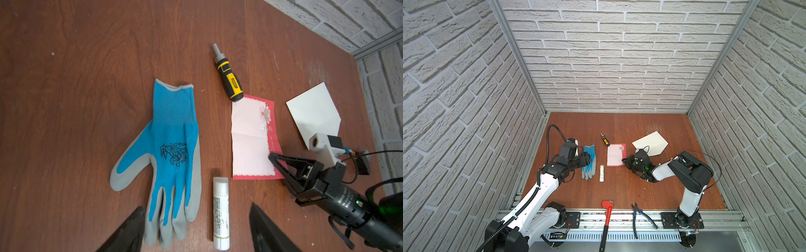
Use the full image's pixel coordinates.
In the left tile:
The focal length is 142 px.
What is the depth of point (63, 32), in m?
0.202
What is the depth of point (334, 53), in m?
0.536
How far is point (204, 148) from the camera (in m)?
0.254
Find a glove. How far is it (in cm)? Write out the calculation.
Pixel: (174, 152)
Edges: (120, 157), (200, 170)
Span in the image = √((200 − 120)² + (170 − 157)²) = 81 px
Real span ≈ 11.4 cm
Distance from the camera = focal length × real span ÷ span in the image = 142 × 11.4 ÷ 81 = 20.0 cm
